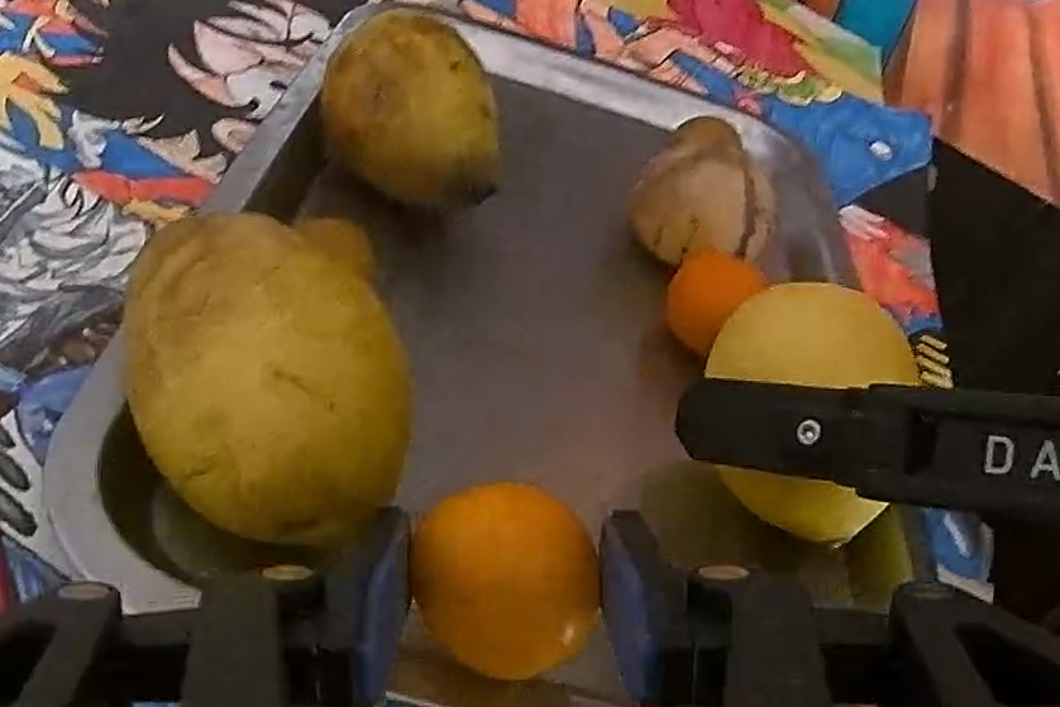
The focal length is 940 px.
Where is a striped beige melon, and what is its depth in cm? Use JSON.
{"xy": [703, 196], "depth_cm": 28.9}
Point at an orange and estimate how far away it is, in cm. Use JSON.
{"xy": [507, 596], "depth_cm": 13.7}
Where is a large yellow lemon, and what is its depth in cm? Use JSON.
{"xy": [796, 333], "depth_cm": 21.1}
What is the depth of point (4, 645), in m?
0.079
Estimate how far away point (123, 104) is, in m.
0.281
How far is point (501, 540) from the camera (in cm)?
13.9
